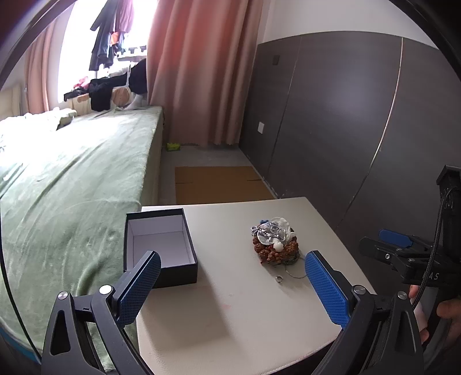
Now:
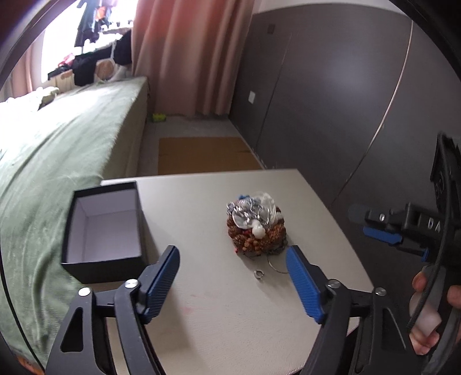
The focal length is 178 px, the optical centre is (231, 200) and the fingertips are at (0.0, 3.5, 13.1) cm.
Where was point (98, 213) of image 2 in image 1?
[144, 233]
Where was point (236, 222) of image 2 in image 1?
[260, 240]
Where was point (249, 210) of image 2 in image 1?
[269, 231]
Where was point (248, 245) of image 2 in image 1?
[271, 256]
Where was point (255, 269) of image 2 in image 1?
[276, 275]
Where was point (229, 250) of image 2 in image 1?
[255, 262]
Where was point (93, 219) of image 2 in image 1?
[139, 238]
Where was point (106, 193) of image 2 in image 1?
[156, 217]
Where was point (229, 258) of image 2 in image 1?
[255, 268]
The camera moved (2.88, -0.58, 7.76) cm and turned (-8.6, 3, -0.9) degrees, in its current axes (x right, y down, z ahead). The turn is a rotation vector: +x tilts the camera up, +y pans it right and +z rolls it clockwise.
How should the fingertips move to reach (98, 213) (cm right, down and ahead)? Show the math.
Same point in image 1: (144, 233)
Lens distortion: too large to triangulate
Depth ≈ 22.2 cm
Right of the camera ≈ -21.0 cm
Down from the camera ≈ 2.1 cm
From the fingertips = (right, down, depth) − fingertips = (-21.0, 2.1, 22.2) − (0.0, 3.5, 13.1) = (-21.0, -1.4, 9.1) cm
Between the fingers? no
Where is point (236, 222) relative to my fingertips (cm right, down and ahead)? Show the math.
Same point in image 1: (260, 240)
Lens distortion: small
Corrected for the turn = (260, 240) rotated by (8.6, -3, 0.9) degrees = (250, 213)
Parallax in x = 250 − 236 = 14 px
Pixels from centre = 250 − 231 = 19 px
Depth = (focal length × move right − pixels from centre × move ahead) / parallax = (178 × 2.88 − 19 × 7.76) / 14 = (512.64 − 147.44) / 14 = 365.2 / 14 = 26.1 cm
Right of the camera = (x − centre x) × depth / focal length = (236 − 231) × 26.1 / 178 = 0.7 cm
Down from the camera = (y − centre y) × depth / focal length = (222 − 200) × 26.1 / 178 = 3.2 cm
From the fingertips = (right, down, depth) − fingertips = (0.7, 3.2, 26.1) − (0.0, 3.5, 13.1) = (0.7, -0.3, 13.0) cm
Between the fingers? no
